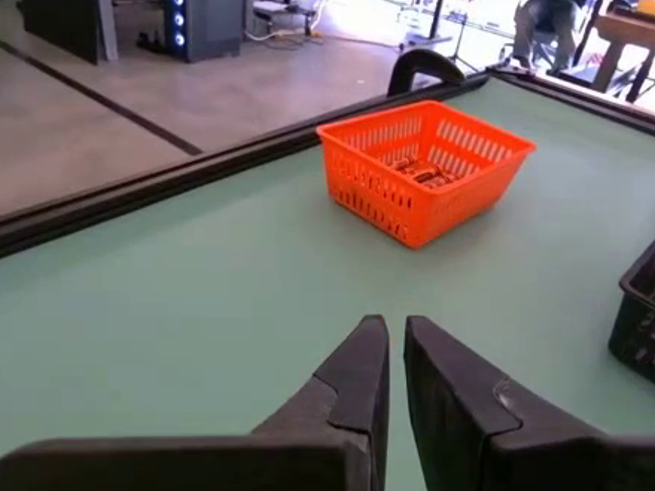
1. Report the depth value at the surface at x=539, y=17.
3.14 m
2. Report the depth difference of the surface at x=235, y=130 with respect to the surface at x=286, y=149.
1.80 m
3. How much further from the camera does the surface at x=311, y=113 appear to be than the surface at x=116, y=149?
0.53 m
